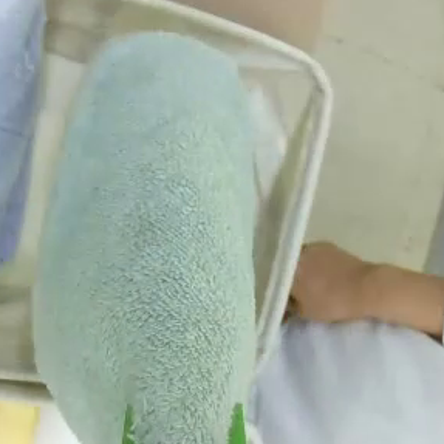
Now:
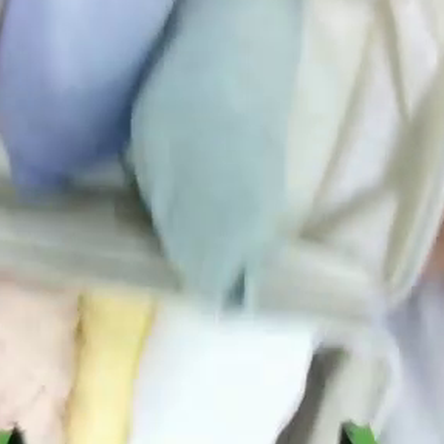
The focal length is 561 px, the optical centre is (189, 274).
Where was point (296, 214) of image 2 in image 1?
hidden
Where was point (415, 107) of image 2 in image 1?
[269, 188]
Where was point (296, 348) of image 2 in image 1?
hidden
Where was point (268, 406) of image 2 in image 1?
out of view
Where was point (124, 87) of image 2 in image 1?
out of view
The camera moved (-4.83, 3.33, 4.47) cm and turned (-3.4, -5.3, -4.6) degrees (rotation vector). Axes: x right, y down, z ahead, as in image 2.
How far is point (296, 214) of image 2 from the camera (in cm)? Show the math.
In image 1: hidden, so can't triangulate
Estimated depth ≈ 39.5 cm
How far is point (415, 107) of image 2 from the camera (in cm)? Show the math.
In image 1: (269, 188)
Lens distortion: too large to triangulate
Estimated depth ≈ 33.4 cm
